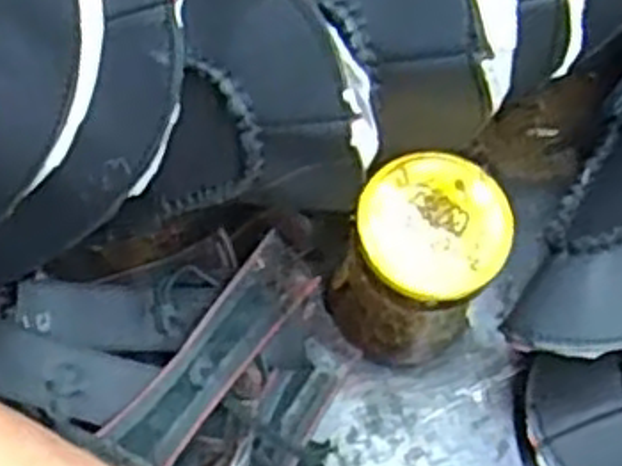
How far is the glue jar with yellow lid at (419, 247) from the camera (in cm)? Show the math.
Endpoints: (477, 162), (357, 349)
Real span ≈ 9.5 cm
Span in pixels = √((477 - 357)² + (349 - 162)²) = 222 px
Focal length ≈ 1050 px
Distance = focal length · real span / span in pixels = 1050 · 9.5 / 222 = 44.9 cm
